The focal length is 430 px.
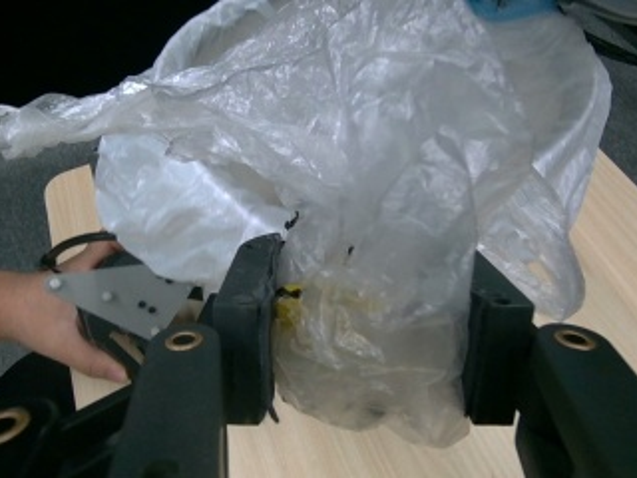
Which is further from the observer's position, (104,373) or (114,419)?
(104,373)

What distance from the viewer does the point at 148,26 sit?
47.09 inches

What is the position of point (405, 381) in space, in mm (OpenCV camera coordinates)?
(17, 28, 84)

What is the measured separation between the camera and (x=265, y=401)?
0.081 meters

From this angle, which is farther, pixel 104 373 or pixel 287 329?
pixel 104 373

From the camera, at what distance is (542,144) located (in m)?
0.196

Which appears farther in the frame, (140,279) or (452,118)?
(140,279)

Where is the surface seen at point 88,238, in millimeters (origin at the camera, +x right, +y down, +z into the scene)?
(-155, -1, 289)

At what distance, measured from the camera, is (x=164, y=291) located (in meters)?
0.273

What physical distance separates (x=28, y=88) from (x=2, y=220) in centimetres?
39.8

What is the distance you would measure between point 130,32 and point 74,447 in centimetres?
137.9

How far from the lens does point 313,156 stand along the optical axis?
9.9cm

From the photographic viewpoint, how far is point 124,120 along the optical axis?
11.8 cm

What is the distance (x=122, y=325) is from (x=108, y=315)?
0.010m

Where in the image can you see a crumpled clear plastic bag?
(361, 299)

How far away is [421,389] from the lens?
84mm

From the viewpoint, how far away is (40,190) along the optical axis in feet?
4.087

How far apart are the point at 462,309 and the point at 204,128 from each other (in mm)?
77
